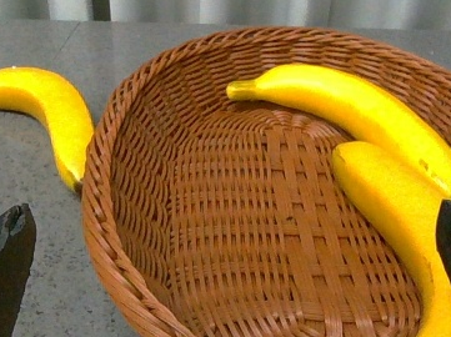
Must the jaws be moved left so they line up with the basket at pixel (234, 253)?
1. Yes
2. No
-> 2
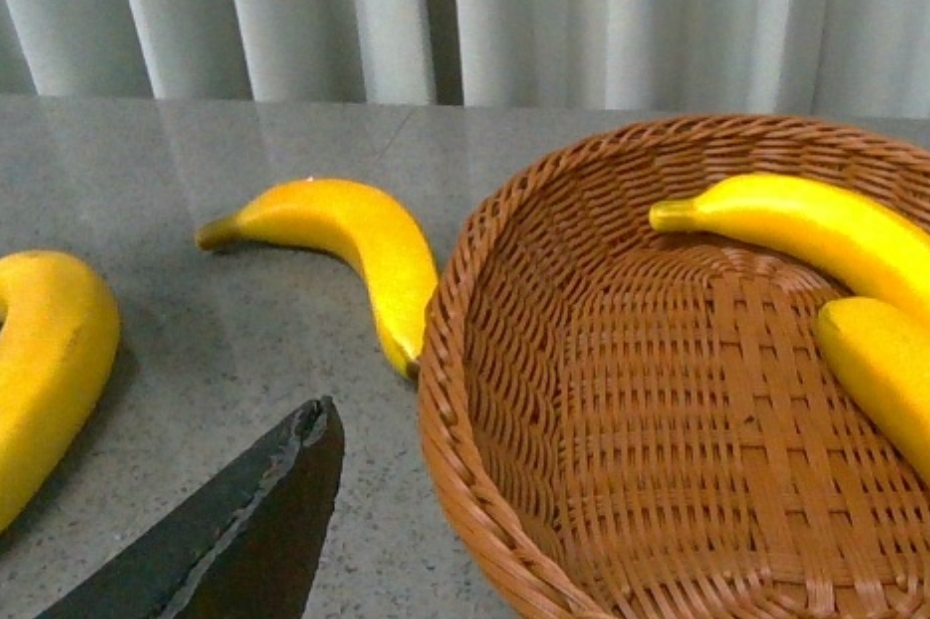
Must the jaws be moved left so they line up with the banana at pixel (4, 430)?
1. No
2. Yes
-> 2
